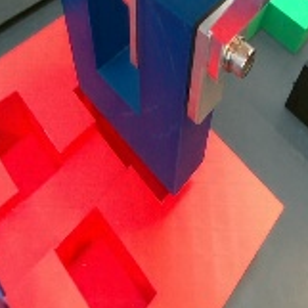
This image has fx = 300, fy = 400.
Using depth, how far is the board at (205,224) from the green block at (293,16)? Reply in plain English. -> approx 9.6 in
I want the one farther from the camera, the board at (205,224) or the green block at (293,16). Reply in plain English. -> The green block sits farther back.
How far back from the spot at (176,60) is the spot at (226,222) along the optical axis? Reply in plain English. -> The spot at (226,222) is 3.1 in farther back.
